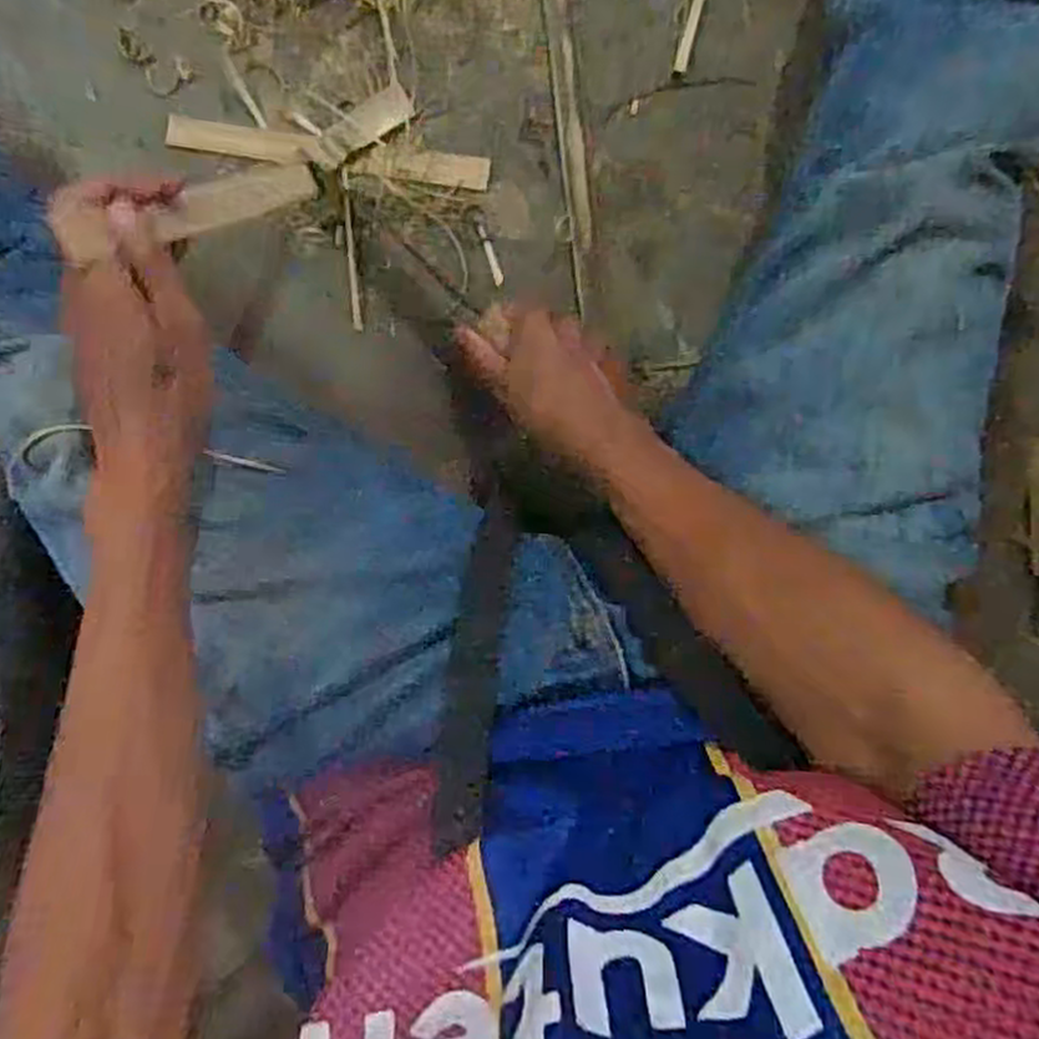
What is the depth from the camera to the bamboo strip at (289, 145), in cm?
65.9
